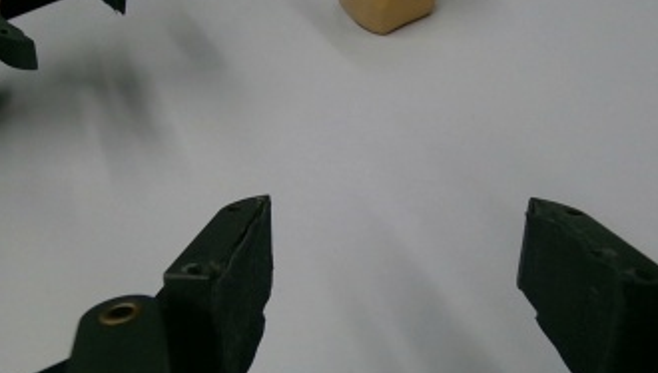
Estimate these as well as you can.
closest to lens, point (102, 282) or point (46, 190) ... point (102, 282)
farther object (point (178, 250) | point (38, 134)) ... point (38, 134)
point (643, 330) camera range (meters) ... 0.066
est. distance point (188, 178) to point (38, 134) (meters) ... 0.148
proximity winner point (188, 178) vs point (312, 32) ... point (188, 178)
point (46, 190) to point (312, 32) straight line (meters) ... 0.216
